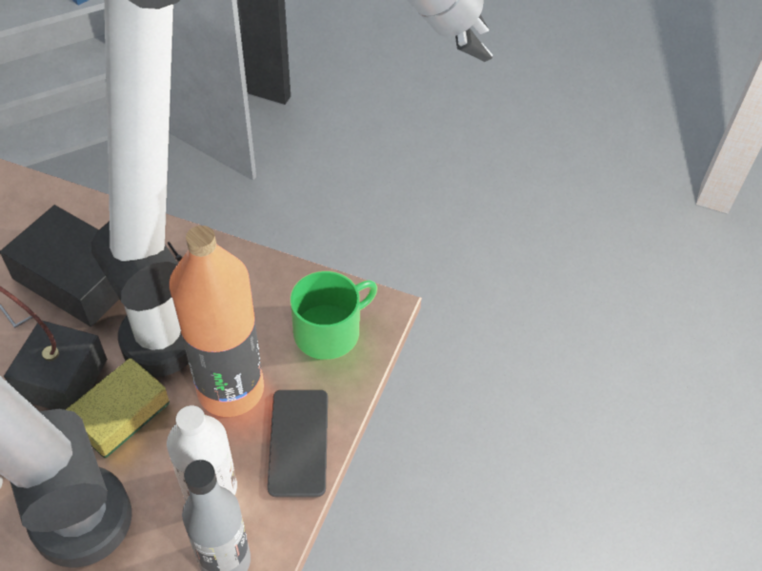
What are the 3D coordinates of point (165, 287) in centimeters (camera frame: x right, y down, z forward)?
(-25.9, 0.3, 109.3)

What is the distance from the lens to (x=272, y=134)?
8.522ft

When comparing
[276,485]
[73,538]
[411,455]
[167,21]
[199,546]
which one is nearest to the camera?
[167,21]

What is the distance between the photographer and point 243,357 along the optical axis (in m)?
1.090

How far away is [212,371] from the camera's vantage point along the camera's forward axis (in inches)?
42.99

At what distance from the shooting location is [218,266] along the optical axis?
0.980m

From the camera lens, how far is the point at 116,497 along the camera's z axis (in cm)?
107.3

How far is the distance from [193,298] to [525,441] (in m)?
1.218

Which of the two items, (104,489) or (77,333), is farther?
(77,333)

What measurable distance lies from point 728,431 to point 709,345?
23.2 centimetres

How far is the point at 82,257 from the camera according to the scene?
49.21 inches

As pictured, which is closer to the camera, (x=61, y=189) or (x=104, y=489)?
(x=104, y=489)

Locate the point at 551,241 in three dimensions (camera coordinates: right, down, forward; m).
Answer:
(0.445, -0.116, 2.390)

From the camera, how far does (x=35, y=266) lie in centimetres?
123.8

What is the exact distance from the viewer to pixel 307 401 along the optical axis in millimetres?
1189

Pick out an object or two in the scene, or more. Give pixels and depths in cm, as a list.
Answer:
- sponge (120, 406): 114.1 cm
- bottle (200, 444): 99.6 cm

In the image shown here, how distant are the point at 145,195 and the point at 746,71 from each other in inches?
93.45

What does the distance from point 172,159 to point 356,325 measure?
146.9 centimetres
